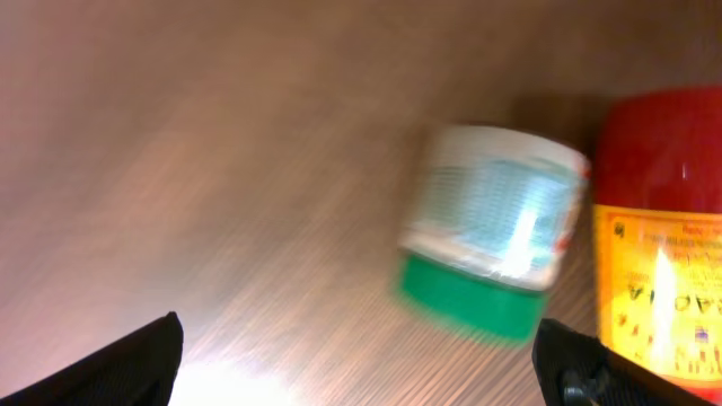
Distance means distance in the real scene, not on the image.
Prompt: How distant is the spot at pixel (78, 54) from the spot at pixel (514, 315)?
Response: approximately 31.2cm

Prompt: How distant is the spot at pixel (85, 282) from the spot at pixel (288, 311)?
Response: approximately 14.3cm

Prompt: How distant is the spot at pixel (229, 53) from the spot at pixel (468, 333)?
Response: approximately 22.4cm

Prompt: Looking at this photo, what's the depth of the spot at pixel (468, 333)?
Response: approximately 20.6cm

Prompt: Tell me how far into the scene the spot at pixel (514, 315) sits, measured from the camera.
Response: approximately 15.7cm

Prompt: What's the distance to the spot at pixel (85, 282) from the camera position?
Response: approximately 24.2cm

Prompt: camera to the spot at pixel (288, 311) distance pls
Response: approximately 22.1cm

